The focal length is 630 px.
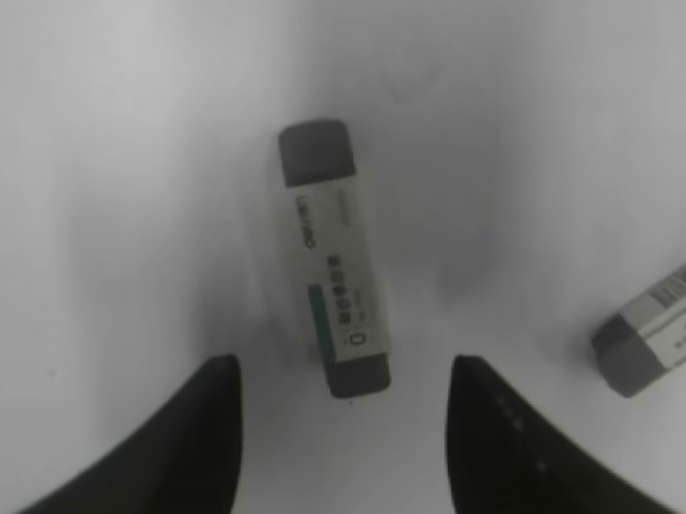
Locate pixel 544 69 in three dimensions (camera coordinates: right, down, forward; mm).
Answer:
(43, -40, 135)

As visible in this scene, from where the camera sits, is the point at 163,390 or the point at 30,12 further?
the point at 163,390

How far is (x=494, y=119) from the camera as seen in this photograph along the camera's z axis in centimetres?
13.8

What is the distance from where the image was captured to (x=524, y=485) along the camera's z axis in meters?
0.080

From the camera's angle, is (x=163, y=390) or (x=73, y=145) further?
(x=163, y=390)

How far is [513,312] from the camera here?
0.517ft

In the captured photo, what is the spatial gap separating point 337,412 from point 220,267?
0.165 feet

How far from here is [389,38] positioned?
0.129 m

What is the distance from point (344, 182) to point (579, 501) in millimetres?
78

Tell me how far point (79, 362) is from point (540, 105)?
0.123m

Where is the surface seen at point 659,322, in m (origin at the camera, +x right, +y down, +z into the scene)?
(0.074, 0.015, 0.151)

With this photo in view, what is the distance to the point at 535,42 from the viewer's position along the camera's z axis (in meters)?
0.132

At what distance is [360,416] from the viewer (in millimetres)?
166

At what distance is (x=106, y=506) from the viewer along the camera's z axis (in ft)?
0.236

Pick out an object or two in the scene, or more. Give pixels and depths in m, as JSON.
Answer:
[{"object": "grey-and-white eraser", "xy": [333, 258], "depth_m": 0.139}]

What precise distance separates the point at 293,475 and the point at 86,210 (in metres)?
0.088

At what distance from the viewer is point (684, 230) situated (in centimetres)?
15.2
